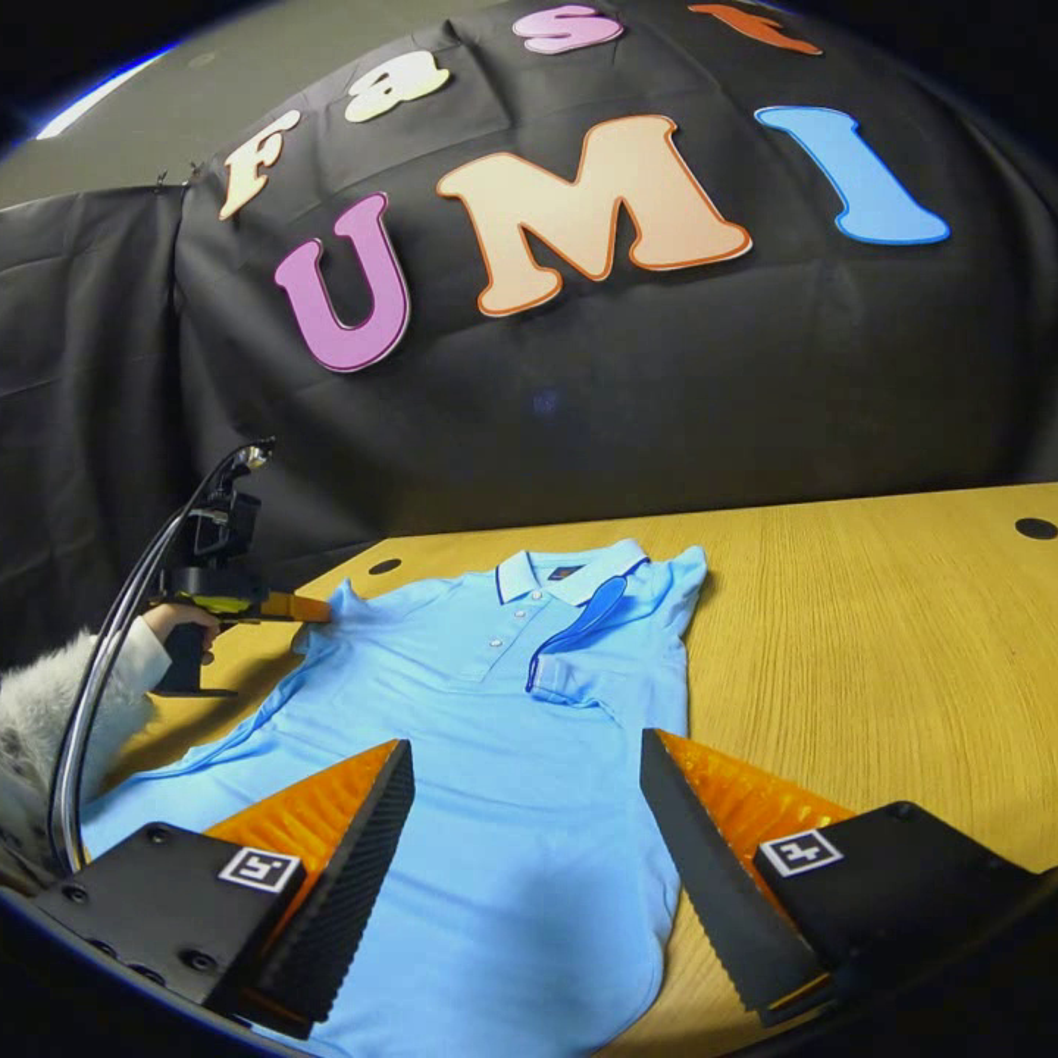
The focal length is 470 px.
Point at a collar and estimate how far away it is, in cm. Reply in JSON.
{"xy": [601, 563], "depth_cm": 50.0}
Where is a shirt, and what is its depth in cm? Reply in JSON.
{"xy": [510, 666], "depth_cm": 35.9}
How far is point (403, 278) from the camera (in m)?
0.580
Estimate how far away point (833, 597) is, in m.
0.322
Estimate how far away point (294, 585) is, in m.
0.949
